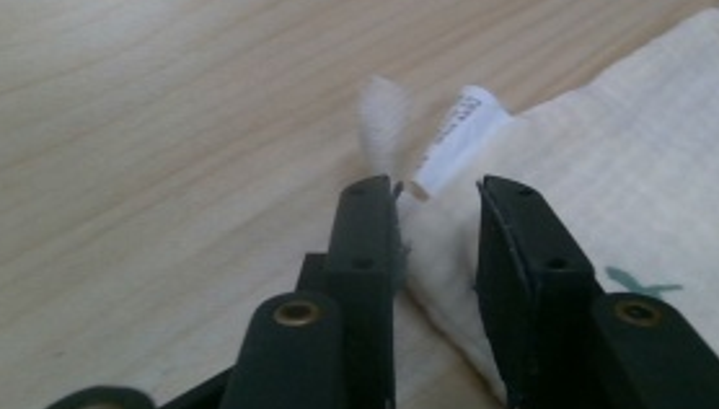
[INFO] farther object (the small white label located at [456, 138] | the surface at [358, 76]): surface at [358, 76]
[INFO] deeper object, the surface at [138, 110] vs the surface at [547, 3]: surface at [547, 3]
[INFO] est. distance the small white label located at [456, 138] to the surface at [645, 242] (cm): 4
